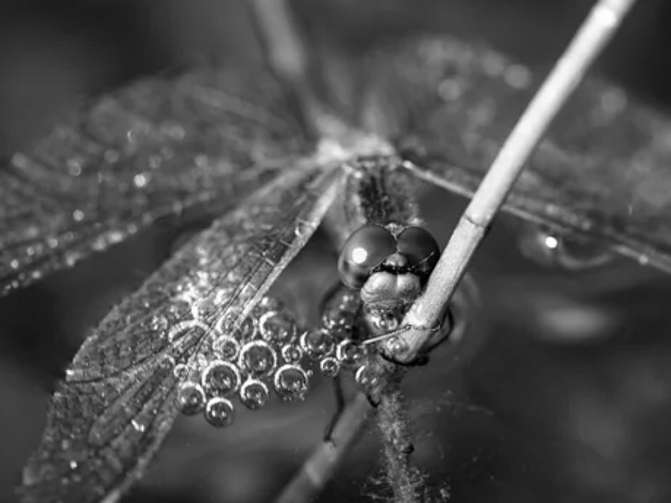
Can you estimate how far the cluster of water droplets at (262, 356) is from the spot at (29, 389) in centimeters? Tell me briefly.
About 1.5 centimeters.
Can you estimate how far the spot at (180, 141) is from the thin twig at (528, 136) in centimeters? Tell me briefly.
About 4.2 centimeters.
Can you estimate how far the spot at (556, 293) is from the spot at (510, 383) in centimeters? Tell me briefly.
About 1.1 centimeters.
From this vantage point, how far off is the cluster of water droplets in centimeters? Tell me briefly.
Its depth is about 9.0 centimeters.
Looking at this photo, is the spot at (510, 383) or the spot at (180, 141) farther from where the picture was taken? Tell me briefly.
The spot at (180, 141) is the farther one.
